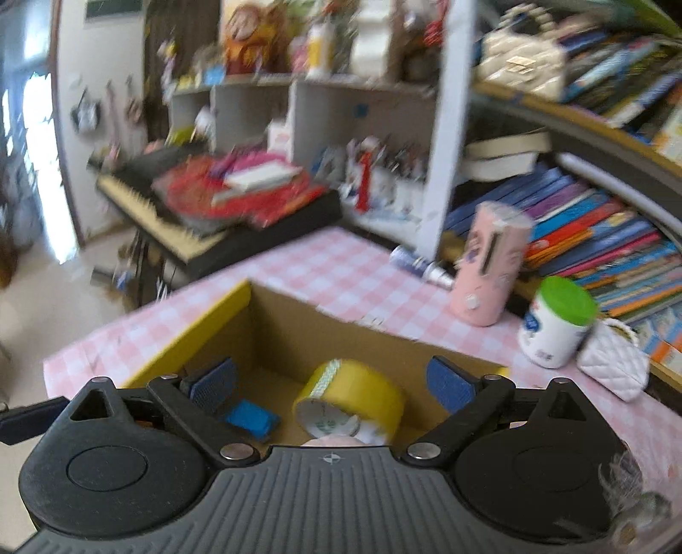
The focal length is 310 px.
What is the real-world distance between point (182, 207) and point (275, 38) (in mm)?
542

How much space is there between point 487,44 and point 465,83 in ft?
0.259

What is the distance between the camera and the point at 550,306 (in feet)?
1.110

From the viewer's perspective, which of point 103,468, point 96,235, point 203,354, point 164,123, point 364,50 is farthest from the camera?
point 96,235

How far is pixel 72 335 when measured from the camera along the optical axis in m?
1.291

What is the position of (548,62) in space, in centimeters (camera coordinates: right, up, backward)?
(29.9, 30.1, -27.5)

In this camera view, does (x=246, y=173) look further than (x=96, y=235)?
No

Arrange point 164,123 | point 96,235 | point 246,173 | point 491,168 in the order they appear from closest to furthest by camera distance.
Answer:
point 491,168
point 246,173
point 164,123
point 96,235

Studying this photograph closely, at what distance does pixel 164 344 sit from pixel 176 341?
7.13 inches

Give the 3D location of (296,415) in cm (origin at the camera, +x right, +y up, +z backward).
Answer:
(-2.9, -11.8, -26.6)

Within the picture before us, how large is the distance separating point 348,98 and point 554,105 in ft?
2.051

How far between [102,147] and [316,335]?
2515 millimetres

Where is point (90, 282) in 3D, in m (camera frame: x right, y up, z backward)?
(-1.581, 0.000, -1.670)

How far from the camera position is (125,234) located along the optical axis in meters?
2.196

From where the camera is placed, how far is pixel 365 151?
0.535 meters

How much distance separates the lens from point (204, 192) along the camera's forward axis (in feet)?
2.072

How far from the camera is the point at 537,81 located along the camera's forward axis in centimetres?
30.2

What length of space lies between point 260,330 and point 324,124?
2.202 feet

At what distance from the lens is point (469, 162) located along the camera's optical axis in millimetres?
465

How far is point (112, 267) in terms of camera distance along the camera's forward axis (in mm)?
1813

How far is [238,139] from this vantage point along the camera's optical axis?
40.62 inches

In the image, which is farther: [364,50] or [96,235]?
[96,235]

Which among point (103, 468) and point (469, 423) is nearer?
point (103, 468)
